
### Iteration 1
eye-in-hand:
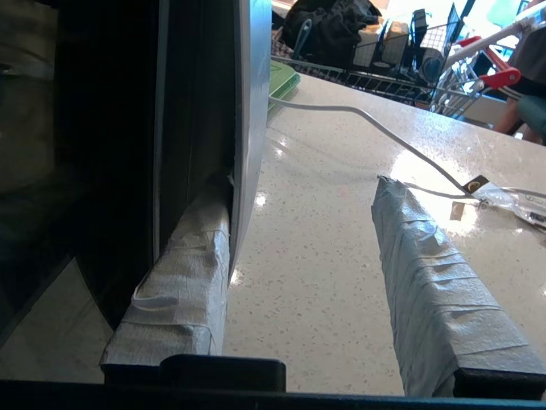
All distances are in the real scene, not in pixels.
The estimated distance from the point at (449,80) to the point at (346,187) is 93.3 centimetres.
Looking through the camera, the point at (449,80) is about 117.0 centimetres away.
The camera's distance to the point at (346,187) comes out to 45.9 centimetres.
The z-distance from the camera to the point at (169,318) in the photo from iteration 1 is 7.6 centimetres.
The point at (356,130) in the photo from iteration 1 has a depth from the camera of 59.0 centimetres.

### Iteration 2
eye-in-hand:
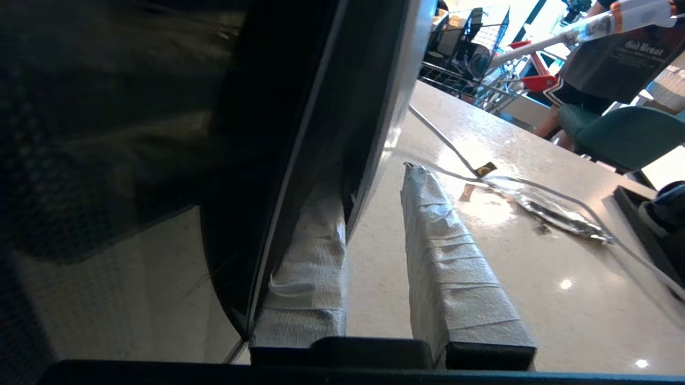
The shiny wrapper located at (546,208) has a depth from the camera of 52.0 centimetres.

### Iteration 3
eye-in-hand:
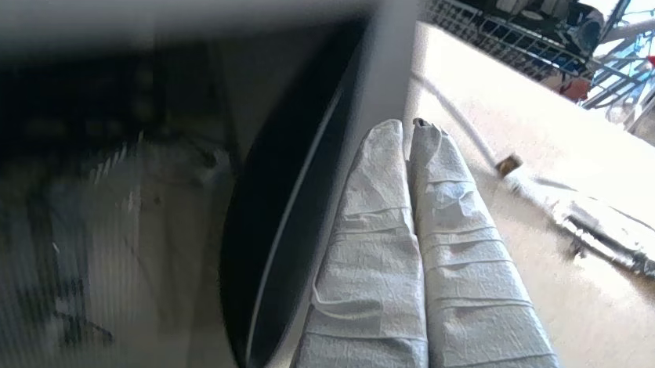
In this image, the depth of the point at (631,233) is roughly 56.8 centimetres.
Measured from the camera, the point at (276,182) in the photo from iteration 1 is 43.4 centimetres away.

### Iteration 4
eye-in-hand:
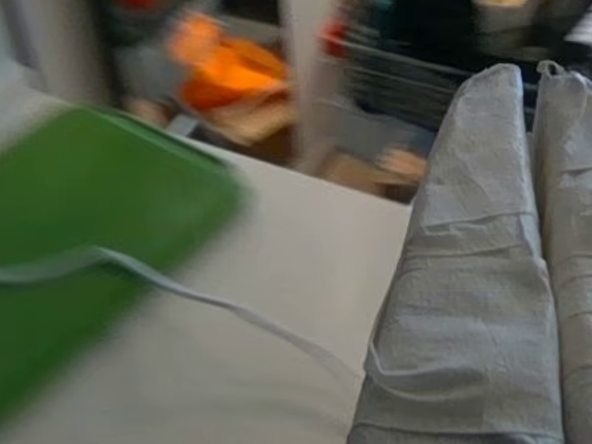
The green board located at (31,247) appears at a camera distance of 98.0 centimetres.

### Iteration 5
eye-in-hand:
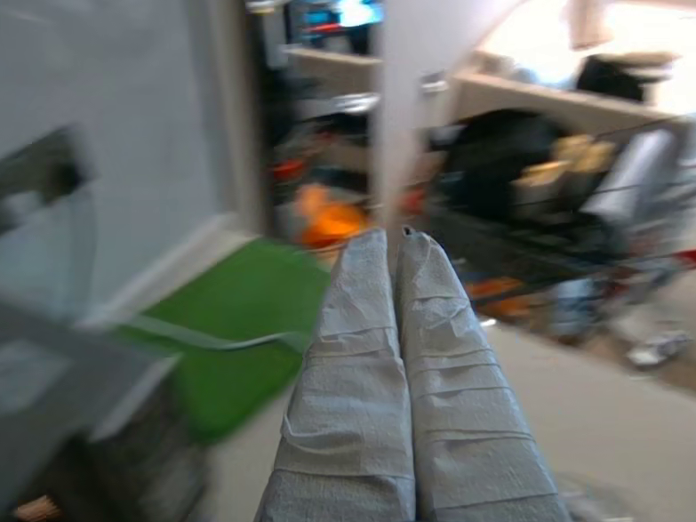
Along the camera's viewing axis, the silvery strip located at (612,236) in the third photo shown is 55.2 centimetres out.
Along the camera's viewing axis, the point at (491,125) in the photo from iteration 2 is 69.7 centimetres out.

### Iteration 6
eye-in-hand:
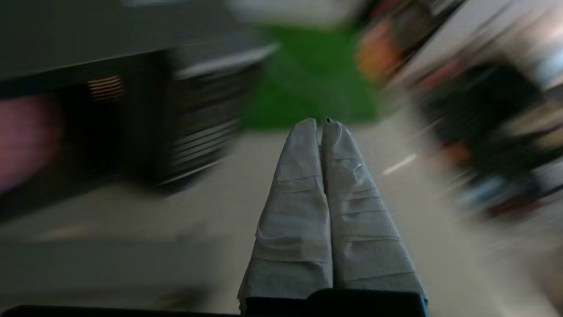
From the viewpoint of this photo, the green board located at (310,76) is 72.6 centimetres away.
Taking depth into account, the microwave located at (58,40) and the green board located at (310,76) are 54.3 centimetres apart.
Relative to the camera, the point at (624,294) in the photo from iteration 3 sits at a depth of 50.5 centimetres.
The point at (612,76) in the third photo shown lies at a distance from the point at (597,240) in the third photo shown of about 79.8 centimetres.
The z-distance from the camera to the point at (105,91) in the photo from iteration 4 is 135.5 centimetres.
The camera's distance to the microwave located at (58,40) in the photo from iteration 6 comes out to 24.3 centimetres.
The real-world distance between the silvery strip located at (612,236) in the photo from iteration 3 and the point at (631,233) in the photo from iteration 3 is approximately 3.7 centimetres.
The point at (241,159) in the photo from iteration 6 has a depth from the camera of 59.8 centimetres.
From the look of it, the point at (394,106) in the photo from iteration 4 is 155.8 centimetres from the camera.
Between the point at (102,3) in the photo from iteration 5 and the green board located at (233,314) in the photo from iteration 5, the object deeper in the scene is the green board located at (233,314) in the photo from iteration 5.
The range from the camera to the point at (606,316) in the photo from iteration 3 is 47.5 centimetres.
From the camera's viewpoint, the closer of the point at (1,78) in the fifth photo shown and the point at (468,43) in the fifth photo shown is the point at (1,78) in the fifth photo shown.
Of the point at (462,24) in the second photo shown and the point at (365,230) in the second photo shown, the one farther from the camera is the point at (462,24) in the second photo shown.
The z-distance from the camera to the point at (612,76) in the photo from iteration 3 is 116.5 centimetres.
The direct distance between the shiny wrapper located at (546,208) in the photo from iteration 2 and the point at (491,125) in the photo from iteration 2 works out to 23.9 centimetres.
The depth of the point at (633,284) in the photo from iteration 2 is 46.5 centimetres.
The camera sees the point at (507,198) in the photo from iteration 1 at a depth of 50.5 centimetres.
